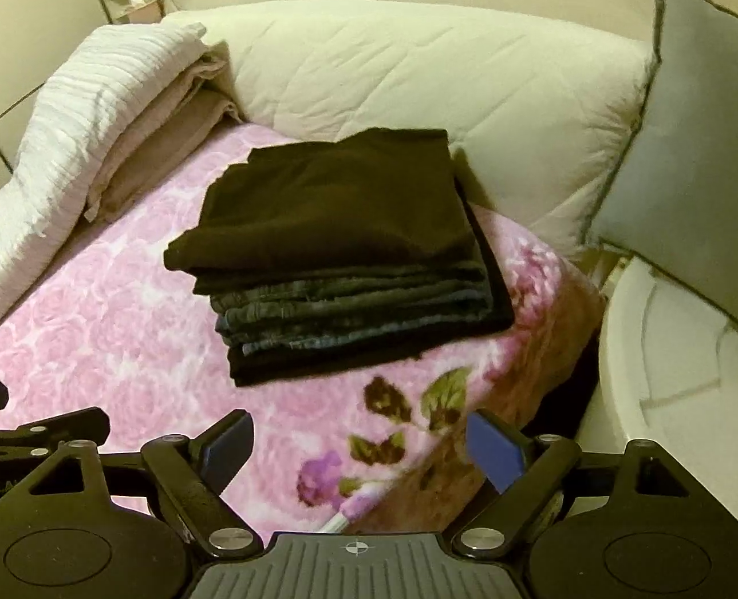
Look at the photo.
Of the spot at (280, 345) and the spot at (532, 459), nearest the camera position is the spot at (532, 459).
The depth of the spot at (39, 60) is 1.267 metres.
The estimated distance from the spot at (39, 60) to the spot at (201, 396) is 1.934 metres.
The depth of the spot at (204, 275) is 0.459 metres.
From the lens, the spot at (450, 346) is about 0.453 metres away.
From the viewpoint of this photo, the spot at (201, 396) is 0.482 metres away.
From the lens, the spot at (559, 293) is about 0.494 metres away.
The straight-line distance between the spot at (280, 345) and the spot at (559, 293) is 0.340 metres.
